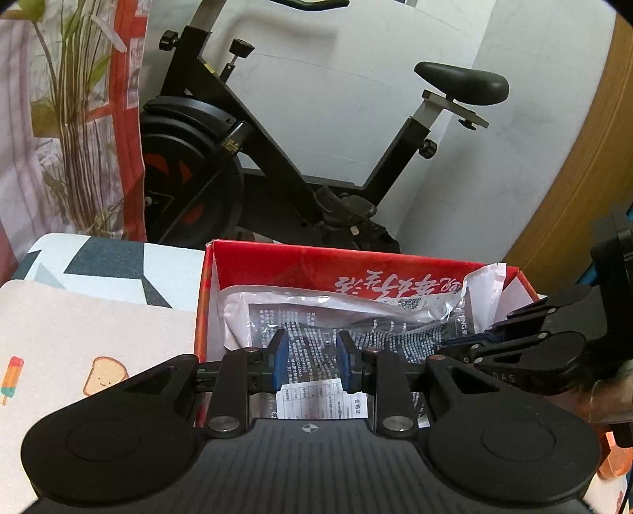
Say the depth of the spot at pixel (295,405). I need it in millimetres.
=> 186 mm
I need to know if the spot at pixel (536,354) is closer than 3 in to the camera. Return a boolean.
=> false
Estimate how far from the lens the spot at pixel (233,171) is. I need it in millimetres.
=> 701 mm
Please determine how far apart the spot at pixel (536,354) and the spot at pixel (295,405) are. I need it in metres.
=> 0.164 m
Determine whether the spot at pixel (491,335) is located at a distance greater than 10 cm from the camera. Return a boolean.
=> true
